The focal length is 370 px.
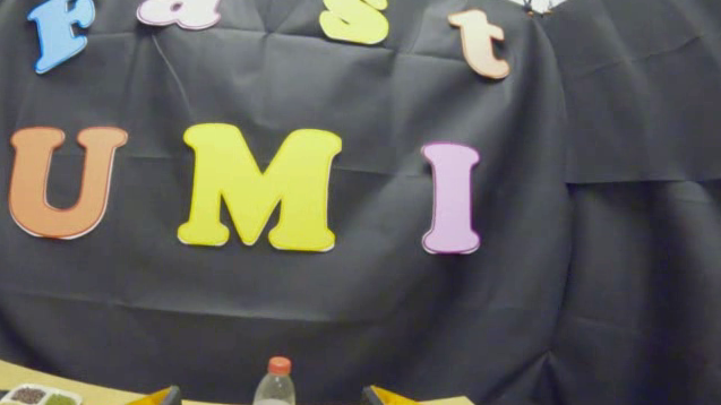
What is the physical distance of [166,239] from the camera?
28.92 inches

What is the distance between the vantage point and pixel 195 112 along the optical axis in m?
0.77

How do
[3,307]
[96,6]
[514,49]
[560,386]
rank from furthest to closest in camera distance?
[514,49] > [560,386] > [96,6] > [3,307]

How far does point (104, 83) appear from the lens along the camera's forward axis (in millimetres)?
701

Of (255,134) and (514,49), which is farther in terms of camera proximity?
(514,49)

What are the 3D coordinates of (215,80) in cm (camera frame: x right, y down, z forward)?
(-33.2, -34.8, 78.9)

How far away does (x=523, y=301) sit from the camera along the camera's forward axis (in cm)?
95.8

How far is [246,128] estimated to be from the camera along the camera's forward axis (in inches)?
31.75

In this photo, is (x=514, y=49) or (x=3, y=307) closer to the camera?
(x=3, y=307)

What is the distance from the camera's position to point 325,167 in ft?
2.80

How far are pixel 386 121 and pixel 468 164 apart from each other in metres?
0.25

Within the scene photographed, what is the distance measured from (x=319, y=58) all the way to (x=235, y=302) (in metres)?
0.72

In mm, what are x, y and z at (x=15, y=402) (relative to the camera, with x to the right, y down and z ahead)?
(-612, 420, 327)

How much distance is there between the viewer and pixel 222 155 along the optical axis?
31.02 inches

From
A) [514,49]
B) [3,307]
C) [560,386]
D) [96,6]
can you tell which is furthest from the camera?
[514,49]

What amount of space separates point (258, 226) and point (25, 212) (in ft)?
1.97

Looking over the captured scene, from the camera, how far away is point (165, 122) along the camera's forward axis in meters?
0.75

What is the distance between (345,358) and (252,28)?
0.99m

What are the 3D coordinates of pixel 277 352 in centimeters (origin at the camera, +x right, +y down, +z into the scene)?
(-18.2, 40.3, 77.1)

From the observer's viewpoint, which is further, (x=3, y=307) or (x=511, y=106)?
(x=511, y=106)

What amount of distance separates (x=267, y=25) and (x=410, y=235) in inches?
28.35

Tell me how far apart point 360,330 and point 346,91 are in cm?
67.8

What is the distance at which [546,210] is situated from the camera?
0.98 meters
